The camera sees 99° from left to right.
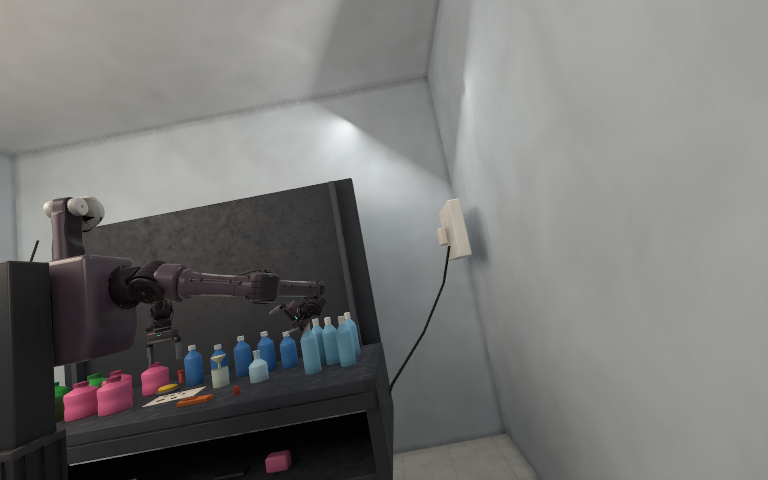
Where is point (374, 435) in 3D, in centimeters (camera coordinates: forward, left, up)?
(113.5, 3.3, -67.6)

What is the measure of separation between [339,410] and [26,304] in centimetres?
89.0

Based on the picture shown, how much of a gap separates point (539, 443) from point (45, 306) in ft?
6.338

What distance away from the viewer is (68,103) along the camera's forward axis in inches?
82.22

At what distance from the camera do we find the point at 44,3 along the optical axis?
4.769ft

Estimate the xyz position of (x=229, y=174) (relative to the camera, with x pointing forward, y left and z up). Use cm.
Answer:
(246.0, 115.7, 49.1)

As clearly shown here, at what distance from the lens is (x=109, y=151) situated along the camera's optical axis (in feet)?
8.251

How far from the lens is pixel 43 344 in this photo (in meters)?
0.777

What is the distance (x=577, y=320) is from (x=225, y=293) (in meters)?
1.071

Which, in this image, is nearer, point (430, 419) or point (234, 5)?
point (234, 5)

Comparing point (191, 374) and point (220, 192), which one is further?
point (220, 192)

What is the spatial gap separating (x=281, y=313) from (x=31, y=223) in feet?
7.206

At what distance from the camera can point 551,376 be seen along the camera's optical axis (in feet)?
4.250

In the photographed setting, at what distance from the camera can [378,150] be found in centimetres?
244.4

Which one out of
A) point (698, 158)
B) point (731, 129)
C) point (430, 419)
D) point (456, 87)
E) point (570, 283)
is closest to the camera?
point (731, 129)

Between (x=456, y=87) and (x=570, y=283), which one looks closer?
(x=570, y=283)

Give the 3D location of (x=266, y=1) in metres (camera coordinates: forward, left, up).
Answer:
(1.644, 0.588, 1.194)

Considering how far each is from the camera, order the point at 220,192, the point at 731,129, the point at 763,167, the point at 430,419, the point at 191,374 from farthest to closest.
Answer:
the point at 220,192
the point at 430,419
the point at 191,374
the point at 731,129
the point at 763,167

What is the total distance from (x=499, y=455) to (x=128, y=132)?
11.210ft

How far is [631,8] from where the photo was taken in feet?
2.042

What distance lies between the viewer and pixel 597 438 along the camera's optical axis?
40.88 inches

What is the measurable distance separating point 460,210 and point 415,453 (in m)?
1.602

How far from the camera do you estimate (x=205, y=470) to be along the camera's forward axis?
4.598ft
